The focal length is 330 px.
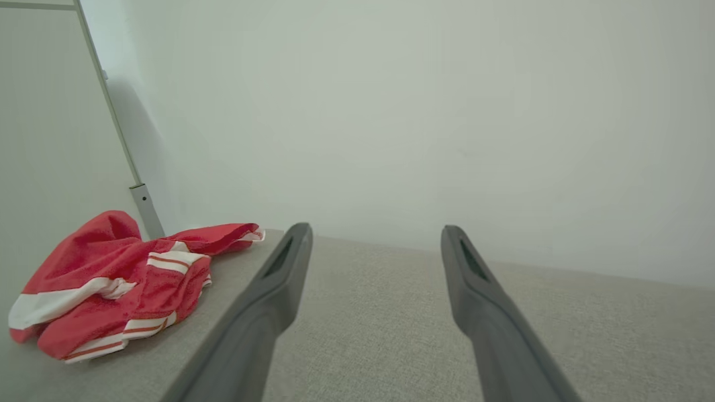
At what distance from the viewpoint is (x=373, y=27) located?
63.8 centimetres

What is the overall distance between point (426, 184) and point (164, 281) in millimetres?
489

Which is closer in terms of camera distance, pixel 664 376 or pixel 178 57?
pixel 664 376

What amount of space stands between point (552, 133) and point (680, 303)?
33.7cm

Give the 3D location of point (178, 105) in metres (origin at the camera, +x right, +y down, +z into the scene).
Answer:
(-0.535, -0.285, 1.033)

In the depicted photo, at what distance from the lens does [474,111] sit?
1.922 ft

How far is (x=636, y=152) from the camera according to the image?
1.554 ft

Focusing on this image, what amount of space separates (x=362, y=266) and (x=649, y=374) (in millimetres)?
295

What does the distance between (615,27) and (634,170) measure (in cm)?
21.3

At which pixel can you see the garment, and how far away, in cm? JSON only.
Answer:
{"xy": [106, 267], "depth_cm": 36.7}

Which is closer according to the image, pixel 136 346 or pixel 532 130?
pixel 136 346

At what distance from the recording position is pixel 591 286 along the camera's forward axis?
1.004 ft

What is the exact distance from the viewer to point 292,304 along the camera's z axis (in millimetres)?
93

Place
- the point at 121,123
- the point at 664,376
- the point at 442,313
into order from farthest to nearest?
the point at 121,123, the point at 442,313, the point at 664,376

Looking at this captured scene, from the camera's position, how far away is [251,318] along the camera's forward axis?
0.082 metres

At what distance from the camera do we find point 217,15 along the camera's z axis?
83.0 cm

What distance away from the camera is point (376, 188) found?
2.455ft

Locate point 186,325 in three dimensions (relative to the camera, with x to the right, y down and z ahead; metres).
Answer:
(-0.185, 0.136, 0.365)
